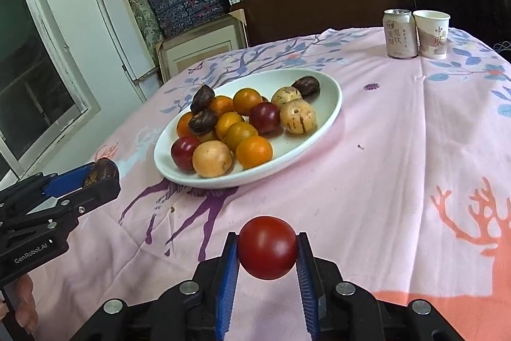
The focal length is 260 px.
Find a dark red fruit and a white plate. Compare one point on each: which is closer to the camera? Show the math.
Dark red fruit: at (265, 114), depth: about 28.8 cm
White plate: at (272, 79), depth: about 39.7 cm
Comparison: 28.8 < 39.7
Closer to the camera: dark red fruit
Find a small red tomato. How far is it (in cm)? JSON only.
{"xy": [267, 249], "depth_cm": 10.7}
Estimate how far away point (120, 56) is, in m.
1.24
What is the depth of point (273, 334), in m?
0.15
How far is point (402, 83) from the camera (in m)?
0.33
